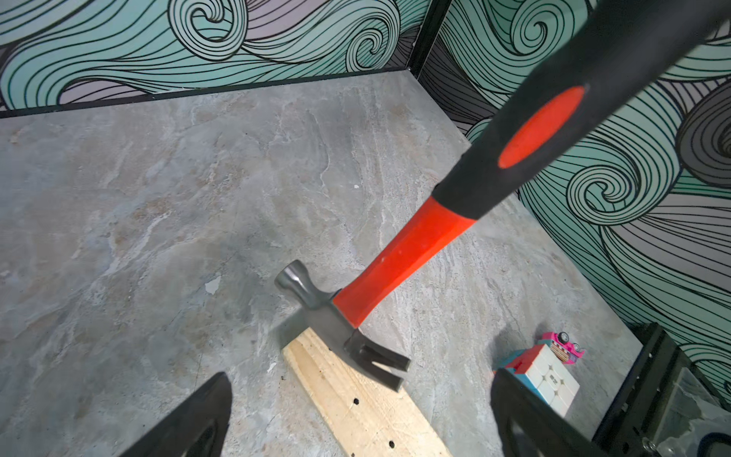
How far are the pincers' tips from the black handle seen at x=636, y=35? In centimetres, please.

around 13.0 cm

Along the viewing direction, how far away is the wooden block seen at x=374, y=424? In centimetres, please.

around 25.0 cm

In the end effector frame, what up/down move lines me up with the wooden block seen at x=374, y=424? In centimetres, please.

down: 18.1 cm

Where is the wooden block seen at x=374, y=424 left-right relative to the gripper fingers, and how far? In centimetres, please.

right: 1.4 cm

